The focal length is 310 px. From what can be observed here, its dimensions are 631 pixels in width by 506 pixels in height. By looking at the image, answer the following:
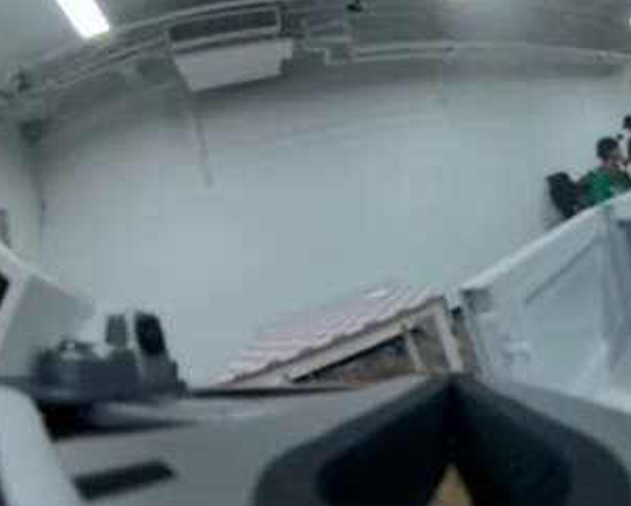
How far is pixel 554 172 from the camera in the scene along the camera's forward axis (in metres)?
3.075

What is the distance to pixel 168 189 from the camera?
308.1 cm

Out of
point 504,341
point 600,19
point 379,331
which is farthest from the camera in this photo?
point 600,19

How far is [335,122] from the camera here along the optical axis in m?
3.110

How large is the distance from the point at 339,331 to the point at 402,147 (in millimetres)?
2374

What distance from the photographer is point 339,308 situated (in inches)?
71.78

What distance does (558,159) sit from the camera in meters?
3.084

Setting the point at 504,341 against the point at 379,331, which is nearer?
the point at 504,341

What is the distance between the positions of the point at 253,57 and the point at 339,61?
834 millimetres

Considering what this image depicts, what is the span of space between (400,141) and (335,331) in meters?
2.400

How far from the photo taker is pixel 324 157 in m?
3.096

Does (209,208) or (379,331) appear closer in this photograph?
(379,331)

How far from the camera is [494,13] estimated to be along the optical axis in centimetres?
292.7

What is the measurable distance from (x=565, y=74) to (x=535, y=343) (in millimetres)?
5171

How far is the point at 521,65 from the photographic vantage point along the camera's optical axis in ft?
10.361

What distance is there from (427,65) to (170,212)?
312.8 centimetres

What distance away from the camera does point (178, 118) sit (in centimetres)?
310.9

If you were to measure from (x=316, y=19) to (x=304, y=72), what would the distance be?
0.598m

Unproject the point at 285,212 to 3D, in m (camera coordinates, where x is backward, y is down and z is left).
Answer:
(-3.071, -0.375, 0.288)

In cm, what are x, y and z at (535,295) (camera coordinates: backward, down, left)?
(-27.9, 5.3, -22.9)

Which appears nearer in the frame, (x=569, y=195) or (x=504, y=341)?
(x=504, y=341)

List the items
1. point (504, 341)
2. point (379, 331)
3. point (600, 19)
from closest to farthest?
point (504, 341) < point (379, 331) < point (600, 19)

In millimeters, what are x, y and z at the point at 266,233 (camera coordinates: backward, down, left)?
(-3062, -179, 453)
